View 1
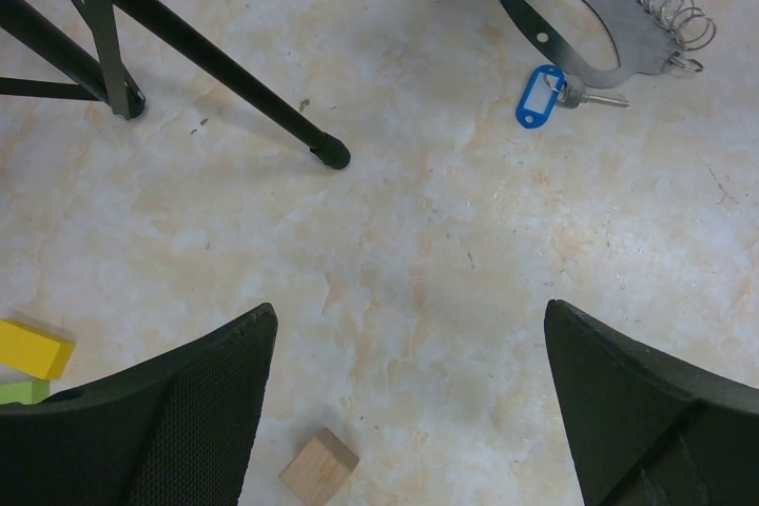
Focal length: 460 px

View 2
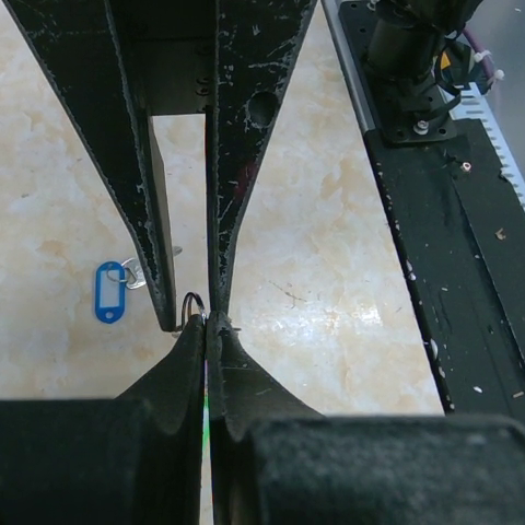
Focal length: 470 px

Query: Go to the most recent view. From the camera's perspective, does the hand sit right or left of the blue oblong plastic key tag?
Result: Right
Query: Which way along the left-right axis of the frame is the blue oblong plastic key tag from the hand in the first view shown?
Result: Right
